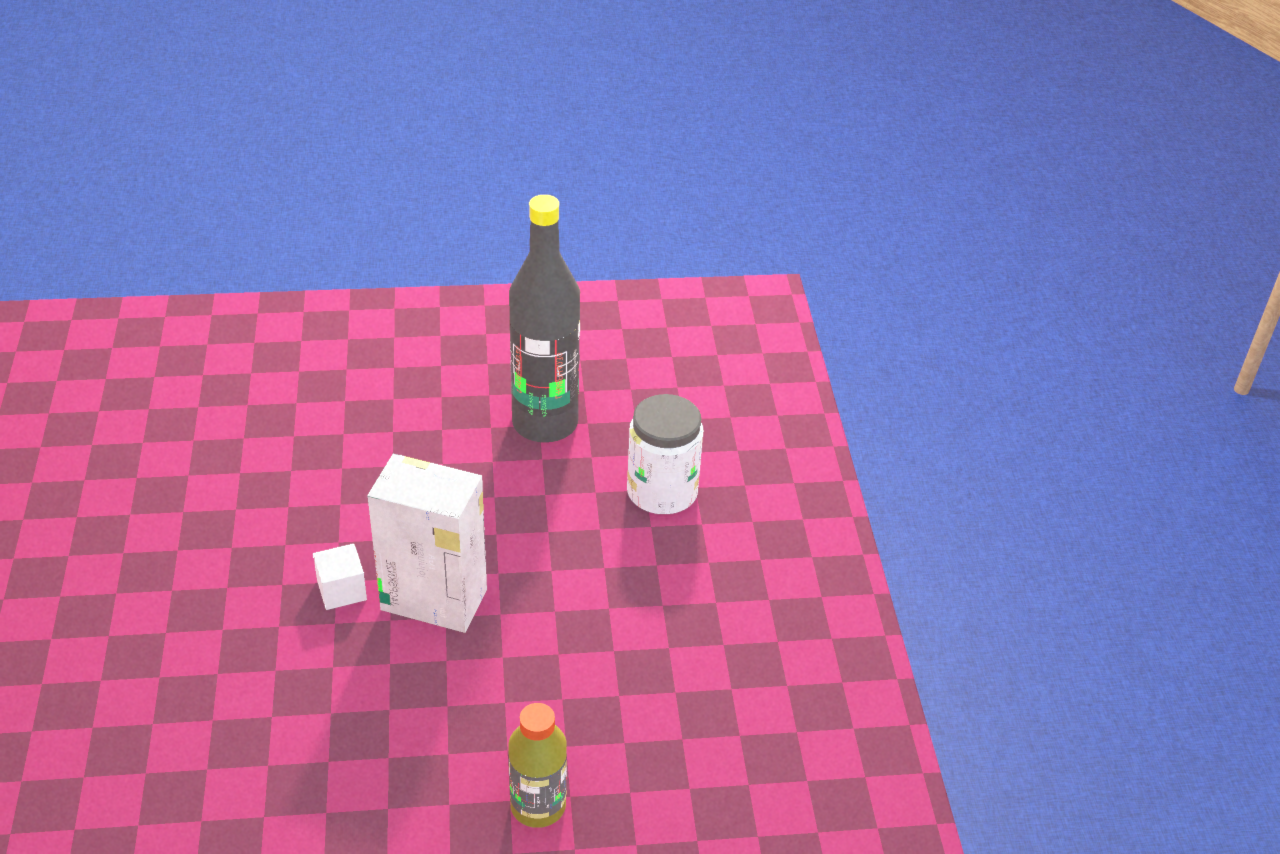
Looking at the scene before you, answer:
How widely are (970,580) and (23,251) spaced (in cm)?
196.5

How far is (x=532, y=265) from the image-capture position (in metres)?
1.658

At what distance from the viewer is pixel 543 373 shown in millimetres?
1729

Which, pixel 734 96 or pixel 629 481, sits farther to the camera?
pixel 734 96

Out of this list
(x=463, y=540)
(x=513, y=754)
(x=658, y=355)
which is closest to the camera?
(x=513, y=754)

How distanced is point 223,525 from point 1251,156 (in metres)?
2.757

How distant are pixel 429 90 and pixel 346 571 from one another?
2302 mm

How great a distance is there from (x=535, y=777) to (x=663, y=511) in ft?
1.349

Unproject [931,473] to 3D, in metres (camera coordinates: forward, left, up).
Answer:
(2.835, -0.518, -0.083)

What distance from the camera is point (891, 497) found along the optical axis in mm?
2787

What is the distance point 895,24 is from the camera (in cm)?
399.9

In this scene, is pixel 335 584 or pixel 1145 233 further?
pixel 1145 233

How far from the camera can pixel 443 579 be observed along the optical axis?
154.9 cm

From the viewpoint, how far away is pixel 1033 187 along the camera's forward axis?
11.477ft

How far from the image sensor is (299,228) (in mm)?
3289

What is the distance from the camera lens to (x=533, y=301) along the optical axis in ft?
5.476

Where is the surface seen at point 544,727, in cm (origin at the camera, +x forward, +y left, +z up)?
(135.8, 8.1, -25.6)
